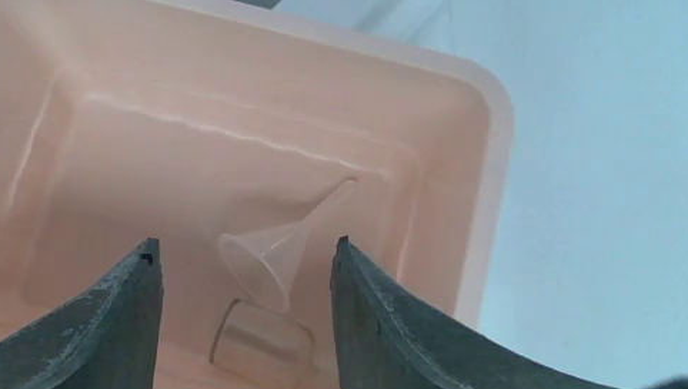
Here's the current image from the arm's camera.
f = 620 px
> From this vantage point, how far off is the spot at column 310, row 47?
around 32.6 cm
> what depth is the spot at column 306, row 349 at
around 42.7 cm
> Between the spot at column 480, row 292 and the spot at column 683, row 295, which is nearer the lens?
the spot at column 480, row 292
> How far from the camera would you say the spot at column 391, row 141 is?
around 42.8 cm
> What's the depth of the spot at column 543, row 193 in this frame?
around 47.4 cm
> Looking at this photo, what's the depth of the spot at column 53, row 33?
around 35.4 cm
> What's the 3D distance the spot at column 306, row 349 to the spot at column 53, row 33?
around 26.6 cm
